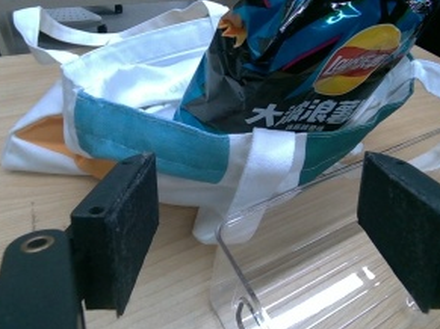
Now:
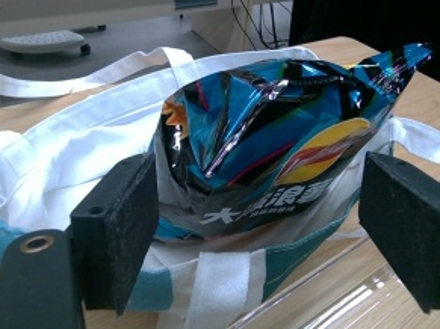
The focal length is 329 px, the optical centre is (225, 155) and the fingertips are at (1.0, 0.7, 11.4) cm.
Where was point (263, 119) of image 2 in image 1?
[318, 11]
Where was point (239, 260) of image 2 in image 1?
[287, 137]
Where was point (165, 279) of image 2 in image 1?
[223, 144]
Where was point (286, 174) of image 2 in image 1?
[326, 75]
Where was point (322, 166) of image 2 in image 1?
[354, 82]
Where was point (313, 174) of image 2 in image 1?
[345, 89]
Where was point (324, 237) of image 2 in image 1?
[353, 138]
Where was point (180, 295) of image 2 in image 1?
[235, 163]
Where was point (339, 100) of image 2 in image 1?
[379, 5]
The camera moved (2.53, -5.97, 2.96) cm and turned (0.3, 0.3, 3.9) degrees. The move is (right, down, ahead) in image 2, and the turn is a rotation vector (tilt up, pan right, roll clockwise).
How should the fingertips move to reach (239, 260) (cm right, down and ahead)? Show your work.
Match in image 1: (287, 137)
Lens distortion: small
Corrected for the turn = (287, 137) rotated by (-0.3, -0.3, -3.9) degrees = (284, 135)
Disparity in y = 135 - 260 = -125 px
Pixels from centre = 135 - 155 = -20 px
Depth = (focal length × move down - pixels from centre × move ahead) / disparity = (329 × (-5.97) - (-20) × 2.96) / (-125) = (-1964.13 - (-59.2)) / (-125) = -1904.93 / (-125) = 15.2 cm
Right of the camera = (x - centre x) × depth / focal length = (239 - 225) × 15.2 / 329 = 0.6 cm
Down from the camera = (y - centre y) × depth / focal length = (260 - 155) × 15.2 / 329 = 4.9 cm
Offset = (right, down, depth) - fingertips = (0.6, 4.9, 15.2) - (1.0, 0.7, 11.4) = (-0.4, 4.2, 3.8) cm
Would closing now pinch that exact spot? no
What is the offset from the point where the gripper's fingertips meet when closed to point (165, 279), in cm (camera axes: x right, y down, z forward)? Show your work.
Match in image 1: (223, 144)
Lens distortion: small
Corrected for the turn = (223, 144) rotated by (-0.3, -0.3, -3.9) degrees = (221, 146)
Disparity in y = 146 - 279 = -133 px
Pixels from centre = 146 - 155 = -9 px
Depth = (focal length × move down - pixels from centre × move ahead) / disparity = (329 × (-5.97) - (-9) × 2.96) / (-133) = (-1964.13 - (-26.64)) / (-133) = -1937.49 / (-133) = 14.6 cm
Right of the camera = (x - centre x) × depth / focal length = (165 - 225) × 14.6 / 329 = -2.7 cm
Down from the camera = (y - centre y) × depth / focal length = (279 - 155) × 14.6 / 329 = 5.5 cm
Offset = (right, down, depth) - fingertips = (-2.7, 5.5, 14.6) - (1.0, 0.7, 11.4) = (-3.7, 4.8, 3.2) cm
Would closing now pinch that exact spot? no
